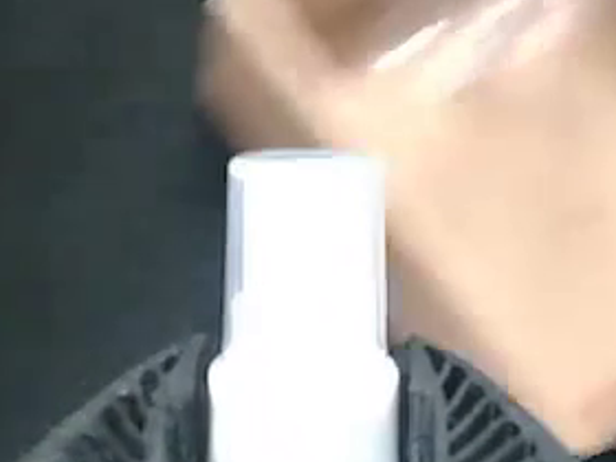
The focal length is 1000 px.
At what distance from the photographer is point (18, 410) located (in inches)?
10.11

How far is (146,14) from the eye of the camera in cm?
29.9

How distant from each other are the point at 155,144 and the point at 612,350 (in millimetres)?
145

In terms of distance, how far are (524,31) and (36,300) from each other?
0.172 metres

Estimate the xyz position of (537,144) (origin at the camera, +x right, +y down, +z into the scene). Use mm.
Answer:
(72, -27, 309)

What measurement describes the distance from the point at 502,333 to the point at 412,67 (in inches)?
3.88

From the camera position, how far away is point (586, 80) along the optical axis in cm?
32.2

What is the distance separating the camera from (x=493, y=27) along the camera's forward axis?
316mm

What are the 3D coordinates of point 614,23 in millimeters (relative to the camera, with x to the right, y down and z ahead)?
(101, -68, 322)

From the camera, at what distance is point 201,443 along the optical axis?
0.404ft

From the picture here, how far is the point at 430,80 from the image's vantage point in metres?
0.308

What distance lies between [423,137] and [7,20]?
126mm

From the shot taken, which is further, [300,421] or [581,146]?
[581,146]

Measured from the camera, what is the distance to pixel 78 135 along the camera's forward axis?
0.928ft

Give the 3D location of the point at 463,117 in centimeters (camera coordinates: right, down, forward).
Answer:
(4.8, -3.5, 30.6)

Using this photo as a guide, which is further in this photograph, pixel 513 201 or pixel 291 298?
pixel 513 201

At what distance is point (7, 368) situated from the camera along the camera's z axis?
0.260 m

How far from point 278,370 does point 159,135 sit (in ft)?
0.590

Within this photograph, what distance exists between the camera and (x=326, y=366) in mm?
118

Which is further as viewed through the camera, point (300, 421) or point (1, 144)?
point (1, 144)

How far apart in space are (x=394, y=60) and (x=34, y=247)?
0.121 meters
